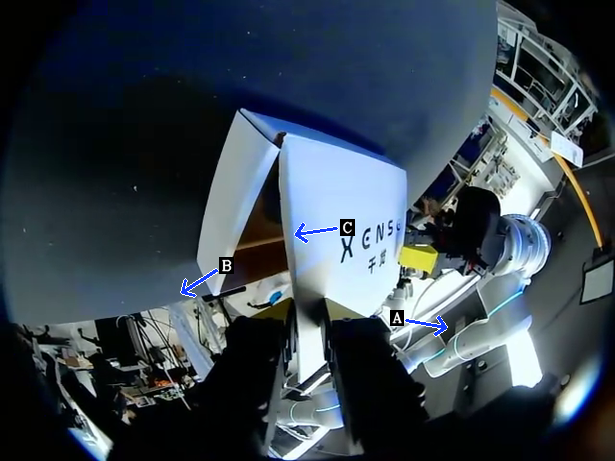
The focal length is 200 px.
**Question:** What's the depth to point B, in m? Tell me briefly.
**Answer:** 0.195 m.

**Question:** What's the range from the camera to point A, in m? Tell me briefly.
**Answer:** Roughly 3.586 m from the viewpoint.

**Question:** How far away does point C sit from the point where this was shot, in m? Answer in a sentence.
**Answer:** It's roughly 0.091 m from the lens.

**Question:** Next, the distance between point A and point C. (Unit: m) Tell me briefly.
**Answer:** About 5.369 m.

